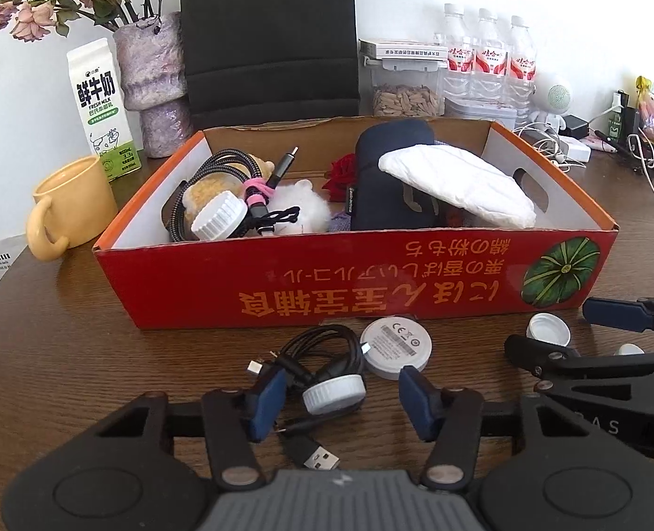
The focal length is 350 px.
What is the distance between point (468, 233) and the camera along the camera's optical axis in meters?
0.17

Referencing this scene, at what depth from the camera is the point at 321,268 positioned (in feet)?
0.59

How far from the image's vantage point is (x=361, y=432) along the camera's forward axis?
0.16 m

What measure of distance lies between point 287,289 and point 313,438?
8.1 cm

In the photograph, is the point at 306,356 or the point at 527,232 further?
the point at 306,356

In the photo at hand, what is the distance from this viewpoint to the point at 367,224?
24.9cm

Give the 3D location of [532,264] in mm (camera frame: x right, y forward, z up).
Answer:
(120, 180, 2)

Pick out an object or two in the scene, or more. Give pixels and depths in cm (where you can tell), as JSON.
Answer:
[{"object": "desk", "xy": [65, 373], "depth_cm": 19.2}, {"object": "red box", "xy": [346, 284], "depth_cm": 18.9}, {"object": "round white puck", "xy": [396, 347], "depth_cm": 18.8}, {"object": "ribbed cap", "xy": [334, 392], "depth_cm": 14.8}, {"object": "black cable", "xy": [318, 354]}]

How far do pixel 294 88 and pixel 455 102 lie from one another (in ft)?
0.78

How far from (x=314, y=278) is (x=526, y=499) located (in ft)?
0.50

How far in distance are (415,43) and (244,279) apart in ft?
1.32

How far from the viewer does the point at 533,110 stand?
51.9 cm

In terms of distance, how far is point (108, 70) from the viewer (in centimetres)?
38.5

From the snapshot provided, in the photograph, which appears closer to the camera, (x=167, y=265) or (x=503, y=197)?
(x=167, y=265)

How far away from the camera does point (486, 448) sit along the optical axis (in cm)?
14.0

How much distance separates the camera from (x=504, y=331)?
20.0cm

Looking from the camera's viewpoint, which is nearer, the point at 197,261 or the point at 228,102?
the point at 197,261

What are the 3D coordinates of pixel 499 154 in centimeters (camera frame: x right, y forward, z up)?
(18.1, 32.7, 12.1)
